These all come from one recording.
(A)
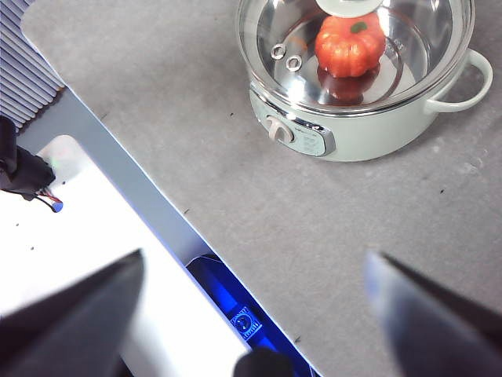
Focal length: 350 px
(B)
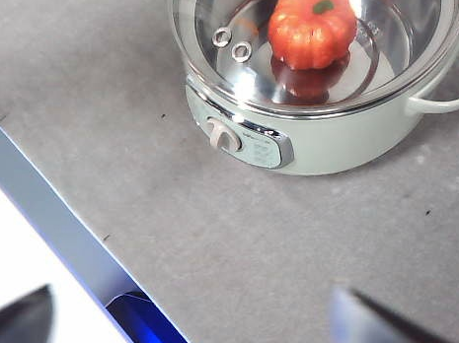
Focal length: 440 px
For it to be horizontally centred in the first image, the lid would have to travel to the left.
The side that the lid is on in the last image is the right.
